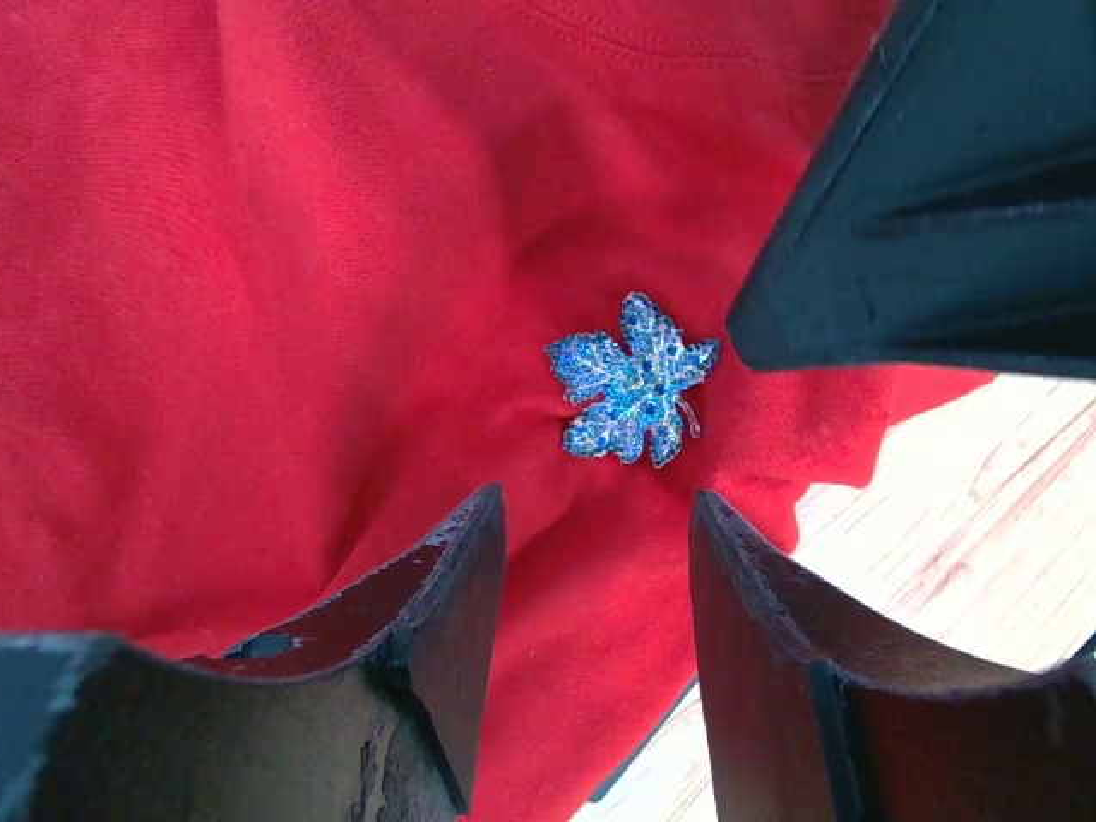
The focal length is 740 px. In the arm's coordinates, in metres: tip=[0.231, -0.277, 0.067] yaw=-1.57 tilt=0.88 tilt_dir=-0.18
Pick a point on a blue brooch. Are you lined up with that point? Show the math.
Blue brooch: pixel (637, 384)
Where the gripper would land if lowered vertically: (568, 484)
Gap right in the image ~ 0.015 m
Gap up in the image ~ 0.024 m
Image right, in the arm's axes = (cos(yaw), sin(yaw)) = (cos(-1.57), sin(-1.57)) = (0.001, -1.000)
Image up, in the arm's axes = (-sin(yaw), cos(yaw)) = (1.000, 0.001)
Move = gap right * image right + gap up * image up = 0.015 * (0.001, -1.000) + 0.024 * (1.000, 0.001) = (0.024, -0.015) m
Goal = tip + move = (0.231, -0.277) + (0.024, -0.015) = (0.255, -0.292) m
Length of the move = sqrt(0.024**2 + (-0.015)**2) = 0.028 m
Lined up (within 0.02 m)? 0.028 >= 0.02, so no
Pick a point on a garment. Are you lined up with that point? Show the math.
Garment: pixel (250, 221)
Where the gripper would land if lowered vertically: (568, 484)
Gap right in the image ~ -0.073 m
Gap up in the image ~ 0.059 m
Image right, in the arm's axes = (cos(yaw), sin(yaw)) = (cos(-1.57), sin(-1.57)) = (0.001, -1.000)
Image up, in the arm's axes = (-sin(yaw), cos(yaw)) = (1.000, 0.001)
Move = gap right * image right + gap up * image up = -0.073 * (0.001, -1.000) + 0.059 * (1.000, 0.001) = (0.059, 0.073) m
Goal = tip + move = (0.231, -0.277) + (0.059, 0.073) = (0.290, -0.204) m
Length of the move = sqrt(0.059**2 + 0.073**2) = 0.094 m
Lined up (within 0.02 m)? 0.094 >= 0.02, so no
